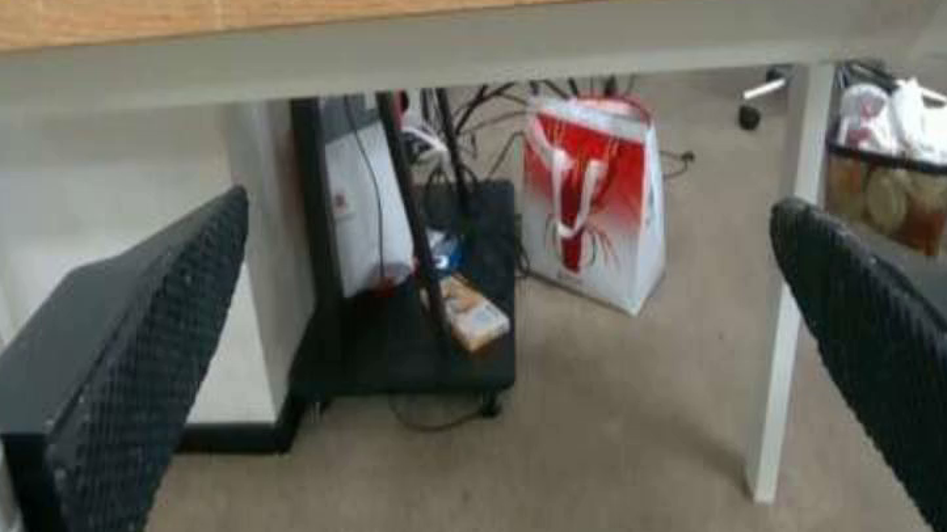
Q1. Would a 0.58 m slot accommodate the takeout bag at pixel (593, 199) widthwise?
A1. Yes.

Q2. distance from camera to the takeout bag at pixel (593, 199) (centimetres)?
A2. About 143.7 cm.

